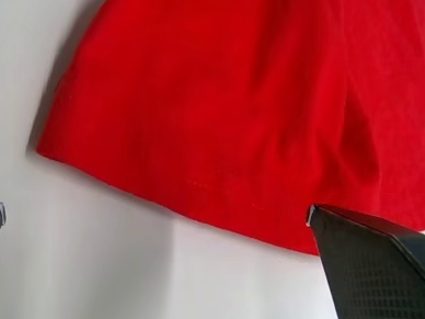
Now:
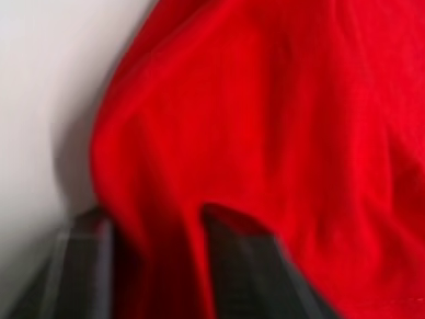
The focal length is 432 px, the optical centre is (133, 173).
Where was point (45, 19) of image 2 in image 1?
out of view
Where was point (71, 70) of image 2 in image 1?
out of view
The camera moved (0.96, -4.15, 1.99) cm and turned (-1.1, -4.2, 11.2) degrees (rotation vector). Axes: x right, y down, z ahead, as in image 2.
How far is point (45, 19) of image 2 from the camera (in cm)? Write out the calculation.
Match in image 1: out of view, so can't triangulate
Estimated depth ≈ 10.5 cm
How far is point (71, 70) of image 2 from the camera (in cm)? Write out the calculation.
Match in image 1: out of view, so can't triangulate
Estimated depth ≈ 10.4 cm
